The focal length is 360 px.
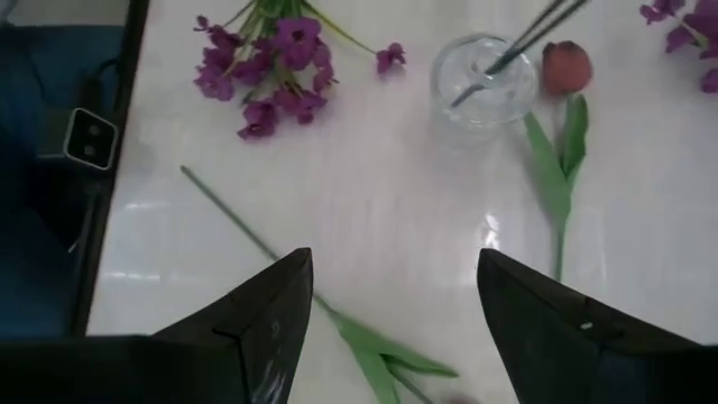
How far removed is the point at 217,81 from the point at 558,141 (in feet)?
0.910

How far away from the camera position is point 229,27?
35.2cm

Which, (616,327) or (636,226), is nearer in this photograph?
(616,327)

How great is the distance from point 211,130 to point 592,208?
33.4cm

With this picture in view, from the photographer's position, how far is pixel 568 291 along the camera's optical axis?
0.254 feet

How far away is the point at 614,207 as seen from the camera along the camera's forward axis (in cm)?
29.1

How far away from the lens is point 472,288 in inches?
11.26

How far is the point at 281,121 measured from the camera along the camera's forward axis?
0.327 meters

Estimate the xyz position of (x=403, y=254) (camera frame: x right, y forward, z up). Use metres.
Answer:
(0.032, 0.296, -0.041)

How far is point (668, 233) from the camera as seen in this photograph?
0.929ft

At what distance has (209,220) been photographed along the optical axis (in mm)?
313

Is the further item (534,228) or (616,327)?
(534,228)

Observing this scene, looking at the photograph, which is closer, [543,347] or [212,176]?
[543,347]

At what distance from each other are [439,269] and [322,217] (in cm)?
10.5

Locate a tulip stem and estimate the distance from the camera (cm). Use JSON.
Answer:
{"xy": [265, 250], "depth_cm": 30.3}

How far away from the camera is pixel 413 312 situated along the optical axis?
0.286 metres

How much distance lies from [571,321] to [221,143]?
1.049 ft

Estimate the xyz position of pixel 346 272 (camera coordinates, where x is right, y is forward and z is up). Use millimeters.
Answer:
(-15, 296, -55)
